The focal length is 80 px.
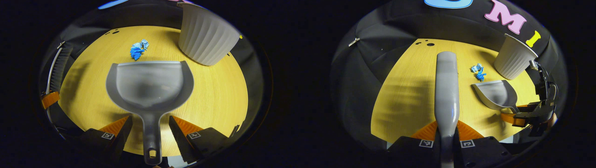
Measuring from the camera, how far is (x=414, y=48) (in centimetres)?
44.0

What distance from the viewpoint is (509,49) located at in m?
0.265

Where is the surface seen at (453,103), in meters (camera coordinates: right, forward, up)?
(0.008, 0.102, -0.029)

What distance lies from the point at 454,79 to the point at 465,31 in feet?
1.834

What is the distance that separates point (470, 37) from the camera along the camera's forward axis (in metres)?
0.509

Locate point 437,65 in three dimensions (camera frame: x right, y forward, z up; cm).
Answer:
(-1.5, 12.3, 3.3)

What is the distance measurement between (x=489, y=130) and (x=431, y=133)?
229 millimetres

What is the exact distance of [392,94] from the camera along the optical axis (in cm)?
23.7

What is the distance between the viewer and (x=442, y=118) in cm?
9.5

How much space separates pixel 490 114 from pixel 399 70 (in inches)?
16.69

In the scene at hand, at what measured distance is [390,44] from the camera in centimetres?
42.7

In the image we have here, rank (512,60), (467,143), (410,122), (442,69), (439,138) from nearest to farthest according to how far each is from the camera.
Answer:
(467,143) < (439,138) < (442,69) < (410,122) < (512,60)

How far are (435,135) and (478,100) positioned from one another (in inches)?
9.15

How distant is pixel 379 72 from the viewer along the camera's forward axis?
43.9 centimetres

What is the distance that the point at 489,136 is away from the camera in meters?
0.065

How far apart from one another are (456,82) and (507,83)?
0.353m

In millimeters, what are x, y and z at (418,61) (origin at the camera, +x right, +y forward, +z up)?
(-138, 361, 126)

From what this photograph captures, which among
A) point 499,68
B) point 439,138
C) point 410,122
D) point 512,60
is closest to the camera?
point 439,138

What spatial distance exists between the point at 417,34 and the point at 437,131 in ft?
2.189

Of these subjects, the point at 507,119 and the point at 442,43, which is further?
the point at 442,43

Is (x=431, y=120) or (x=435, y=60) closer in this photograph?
(x=431, y=120)

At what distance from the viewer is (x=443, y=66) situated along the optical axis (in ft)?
0.398

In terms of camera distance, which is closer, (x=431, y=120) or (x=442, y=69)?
(x=442, y=69)
